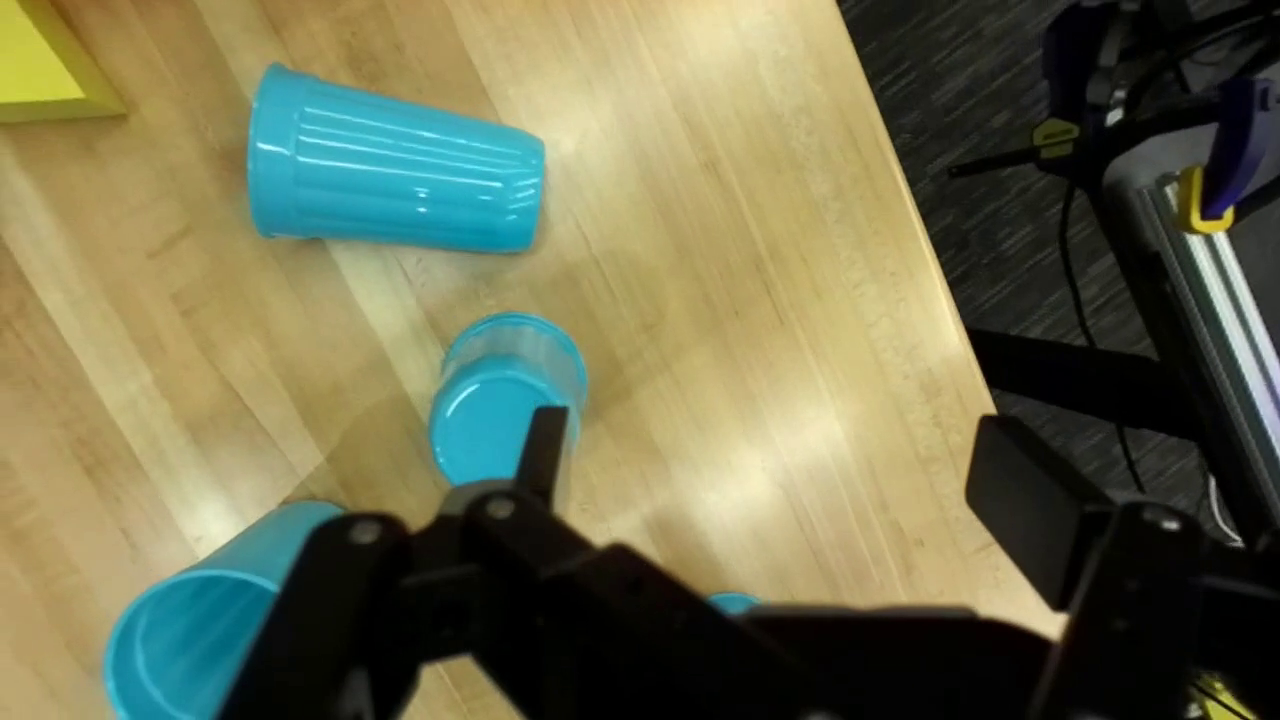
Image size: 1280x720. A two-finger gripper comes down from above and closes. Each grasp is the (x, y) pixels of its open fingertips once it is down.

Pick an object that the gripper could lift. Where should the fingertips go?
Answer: [[402, 270], [423, 82]]

